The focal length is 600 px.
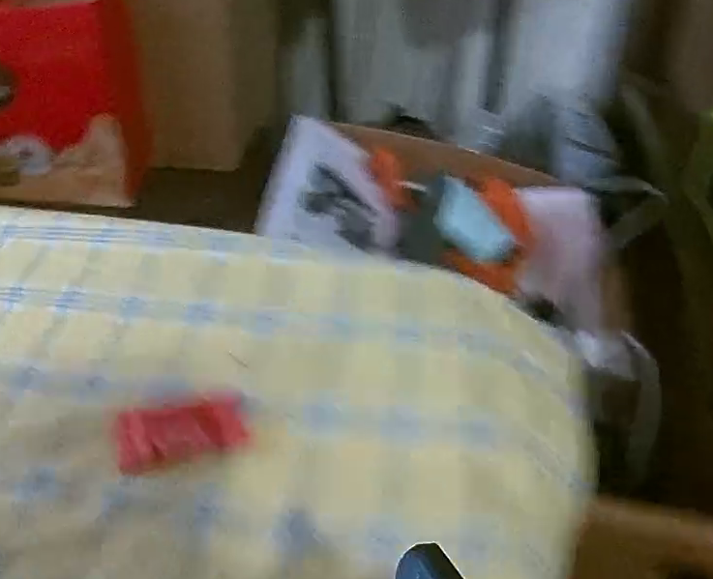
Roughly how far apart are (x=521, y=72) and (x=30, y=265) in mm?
875

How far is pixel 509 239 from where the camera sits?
580 millimetres

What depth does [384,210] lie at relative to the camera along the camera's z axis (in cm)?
62.9

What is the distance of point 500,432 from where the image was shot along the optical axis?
20.9 centimetres

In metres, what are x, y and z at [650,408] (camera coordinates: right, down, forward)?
(0.222, 0.076, 0.397)

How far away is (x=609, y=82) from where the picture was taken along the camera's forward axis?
2.787 ft

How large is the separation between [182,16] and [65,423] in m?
0.498

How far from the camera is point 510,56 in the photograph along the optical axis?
91.2cm

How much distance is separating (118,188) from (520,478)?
53.0 centimetres

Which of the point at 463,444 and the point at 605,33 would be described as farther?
the point at 605,33

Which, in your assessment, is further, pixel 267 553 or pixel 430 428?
pixel 430 428

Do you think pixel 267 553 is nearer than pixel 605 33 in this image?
Yes

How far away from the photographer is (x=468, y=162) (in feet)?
2.160

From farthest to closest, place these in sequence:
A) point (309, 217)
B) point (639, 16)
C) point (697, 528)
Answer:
1. point (639, 16)
2. point (309, 217)
3. point (697, 528)

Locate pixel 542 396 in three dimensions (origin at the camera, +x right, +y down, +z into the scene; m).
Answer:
(0.078, 0.041, 0.236)

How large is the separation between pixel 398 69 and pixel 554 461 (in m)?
0.858

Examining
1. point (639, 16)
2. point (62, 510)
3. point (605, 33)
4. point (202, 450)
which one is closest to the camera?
point (62, 510)

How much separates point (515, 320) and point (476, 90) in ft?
2.549

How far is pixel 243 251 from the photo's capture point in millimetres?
272

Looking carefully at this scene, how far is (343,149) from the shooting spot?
64.0cm

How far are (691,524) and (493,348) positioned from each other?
0.187m

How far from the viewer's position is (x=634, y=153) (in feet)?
2.274

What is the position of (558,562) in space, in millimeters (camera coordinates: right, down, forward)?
(78, 92, 190)
